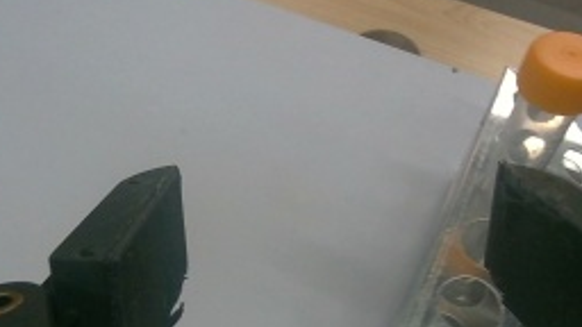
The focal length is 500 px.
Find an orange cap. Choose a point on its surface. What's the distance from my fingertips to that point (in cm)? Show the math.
Where the fingertips would meet: pixel (340, 233), depth ≈ 11.2 cm
Orange cap: pixel (569, 62), depth ≈ 12.2 cm
Ahead = object depth − fingertip depth = 12.2 − 11.2 = 1.0 cm
Right of the fingertips ≈ 5.7 cm
Down from the fingertips ≈ -4.2 cm
Straight-line distance = √(ahead² + right² + down²) = √(1.0² + 5.7² + (-4.2)²) = 7.2 cm
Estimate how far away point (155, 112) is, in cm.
27.7
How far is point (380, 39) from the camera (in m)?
0.350
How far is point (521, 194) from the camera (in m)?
0.091
